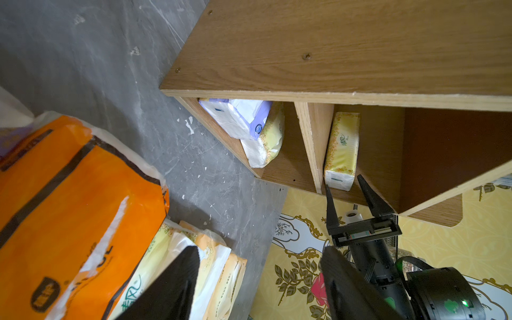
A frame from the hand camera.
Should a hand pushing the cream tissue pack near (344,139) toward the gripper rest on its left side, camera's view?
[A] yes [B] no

B

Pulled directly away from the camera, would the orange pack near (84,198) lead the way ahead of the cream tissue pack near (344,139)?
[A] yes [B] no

B

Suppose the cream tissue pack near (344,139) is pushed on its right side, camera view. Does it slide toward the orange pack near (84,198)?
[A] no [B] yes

B

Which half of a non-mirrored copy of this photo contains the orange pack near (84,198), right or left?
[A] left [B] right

A

